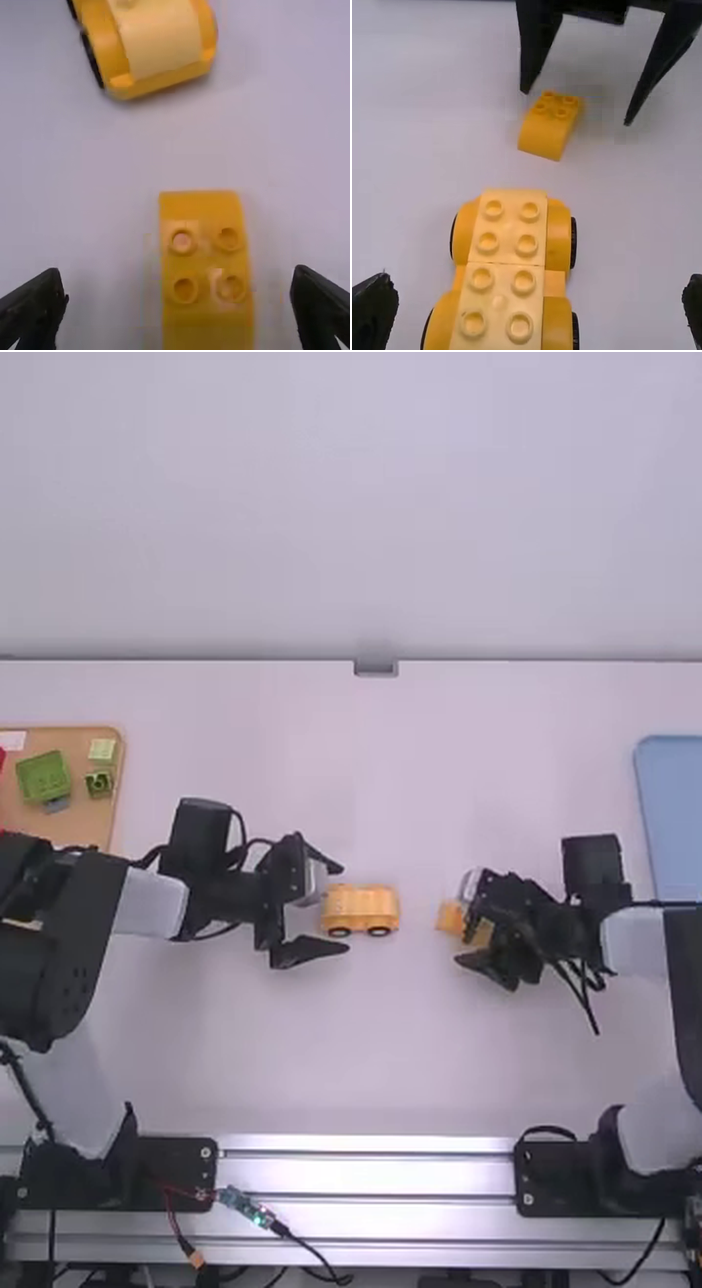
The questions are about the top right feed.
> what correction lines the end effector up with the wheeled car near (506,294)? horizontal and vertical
The gripper is lined up with the wheeled car near (506,294) once it moves 1.2 cm left and 1.4 cm down.
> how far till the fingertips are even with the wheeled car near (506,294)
Along the gripper's pointing direction, the wheeled car near (506,294) lies ahead of the fingertips by 1.2 cm.
